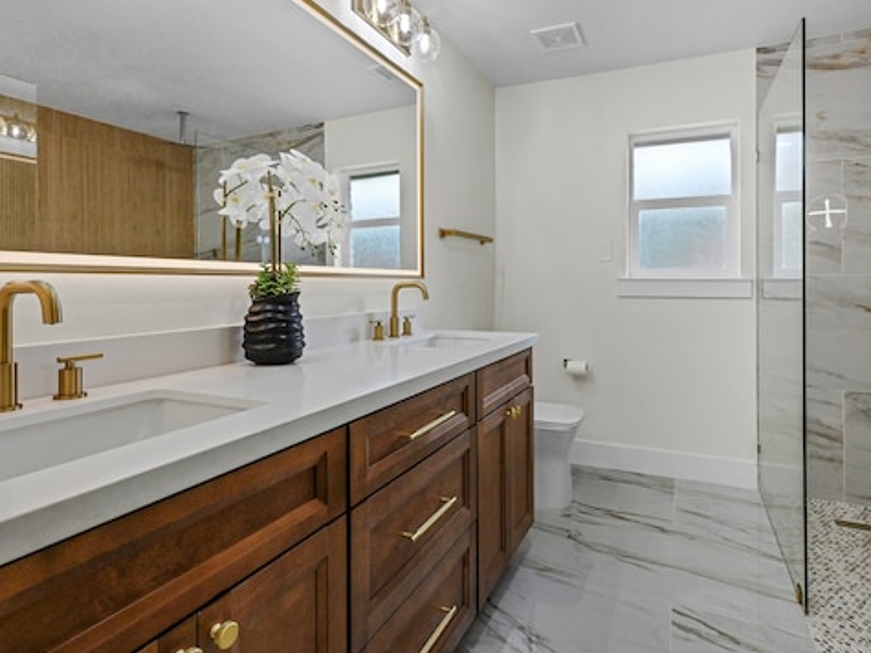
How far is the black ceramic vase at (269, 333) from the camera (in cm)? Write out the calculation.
Edges: (273, 295), (273, 365)
True size: about 18.6 cm
Apparent size = 365 - 295 = 70 px
Focal length: about 510 px
Depth = focal length * true size / apparent size = 510 * 18.6 / 70 = 135.5 cm
